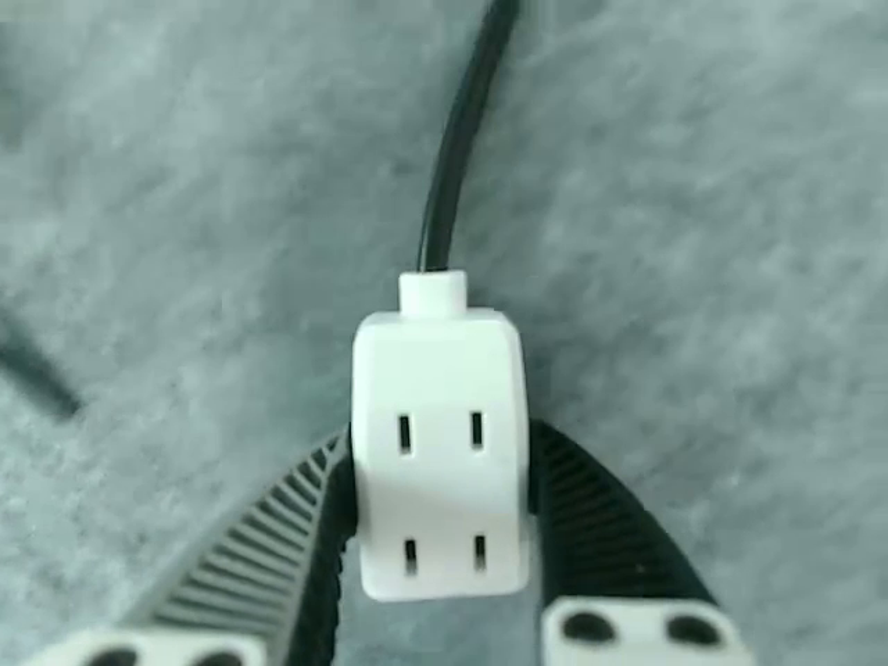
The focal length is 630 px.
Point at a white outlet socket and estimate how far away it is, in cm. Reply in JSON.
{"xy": [440, 390], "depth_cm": 9.5}
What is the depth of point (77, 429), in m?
0.122
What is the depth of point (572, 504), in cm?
9.0
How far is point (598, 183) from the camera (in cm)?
10.3
